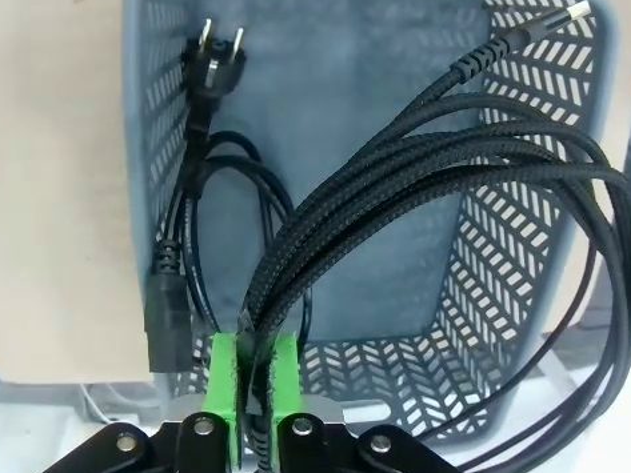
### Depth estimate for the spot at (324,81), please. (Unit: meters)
Around 0.308 m.

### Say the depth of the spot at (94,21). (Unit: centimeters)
Around 27.1 cm.

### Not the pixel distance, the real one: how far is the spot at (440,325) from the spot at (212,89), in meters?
Around 0.262 m.

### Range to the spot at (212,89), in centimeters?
Around 26.6 cm.

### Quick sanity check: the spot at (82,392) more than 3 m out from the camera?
No.

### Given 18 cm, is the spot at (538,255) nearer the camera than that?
No.

